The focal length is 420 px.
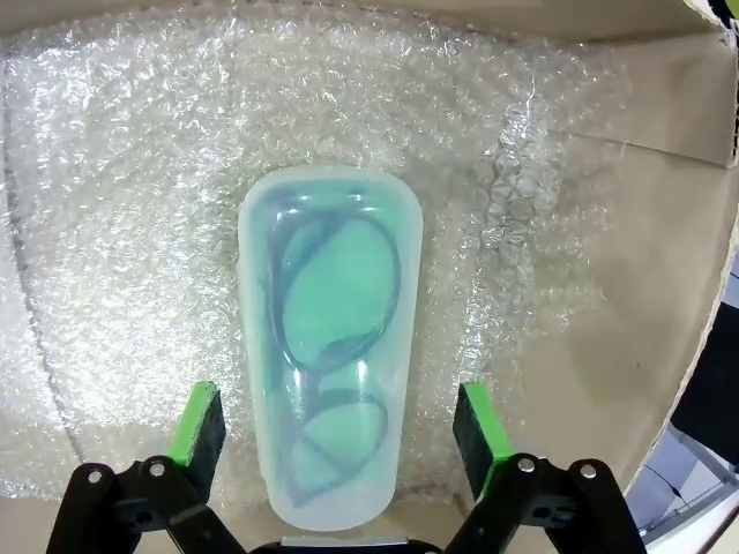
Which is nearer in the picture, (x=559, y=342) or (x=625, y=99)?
(x=625, y=99)

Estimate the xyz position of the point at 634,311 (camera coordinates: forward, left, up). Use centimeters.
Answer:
(11.6, -8.5, -0.8)

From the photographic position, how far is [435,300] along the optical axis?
168mm

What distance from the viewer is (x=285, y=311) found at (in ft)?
0.457

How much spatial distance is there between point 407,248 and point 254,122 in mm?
69

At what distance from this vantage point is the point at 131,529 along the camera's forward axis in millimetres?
80

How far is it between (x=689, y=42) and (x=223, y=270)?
172 mm

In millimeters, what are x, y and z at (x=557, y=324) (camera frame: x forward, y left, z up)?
(148, -71, -15)

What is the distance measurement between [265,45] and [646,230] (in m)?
0.135

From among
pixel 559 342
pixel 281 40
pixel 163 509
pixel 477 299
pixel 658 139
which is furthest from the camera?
pixel 477 299

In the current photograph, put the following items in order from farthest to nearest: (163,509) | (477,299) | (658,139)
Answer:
(477,299), (658,139), (163,509)

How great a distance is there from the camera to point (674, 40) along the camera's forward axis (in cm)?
7.8

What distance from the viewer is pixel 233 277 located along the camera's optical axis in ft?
0.507

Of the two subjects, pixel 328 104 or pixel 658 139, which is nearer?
pixel 658 139

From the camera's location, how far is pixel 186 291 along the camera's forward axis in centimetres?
15.3

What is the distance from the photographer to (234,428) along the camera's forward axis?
7.12 inches

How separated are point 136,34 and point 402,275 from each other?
0.420ft

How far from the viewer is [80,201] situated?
5.11 inches

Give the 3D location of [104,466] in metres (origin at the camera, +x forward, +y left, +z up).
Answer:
(0.080, 0.064, -0.044)

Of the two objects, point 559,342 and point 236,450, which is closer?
point 559,342

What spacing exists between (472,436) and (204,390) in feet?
0.276

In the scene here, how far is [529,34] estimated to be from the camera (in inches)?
4.65

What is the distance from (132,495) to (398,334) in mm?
106
